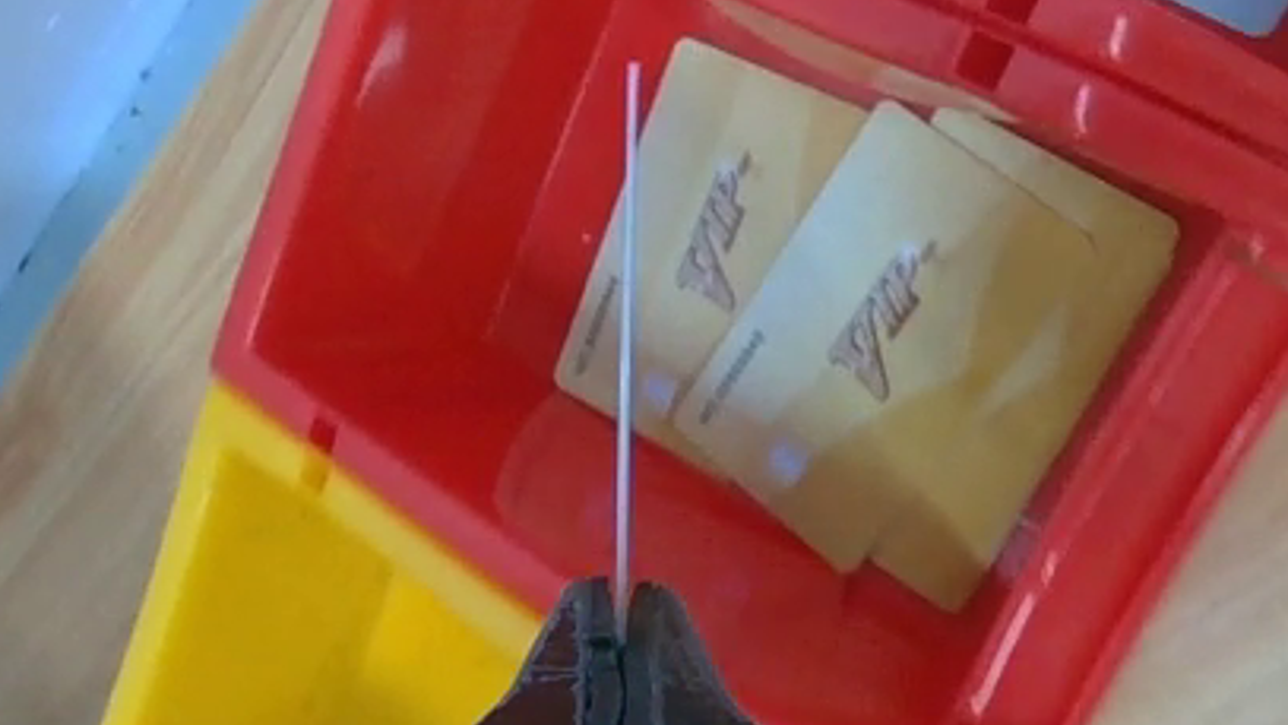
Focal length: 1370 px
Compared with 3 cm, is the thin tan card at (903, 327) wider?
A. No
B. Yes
B. Yes
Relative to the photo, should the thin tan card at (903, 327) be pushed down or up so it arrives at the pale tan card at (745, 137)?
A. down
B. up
B. up
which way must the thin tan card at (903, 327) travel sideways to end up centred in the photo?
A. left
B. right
A. left
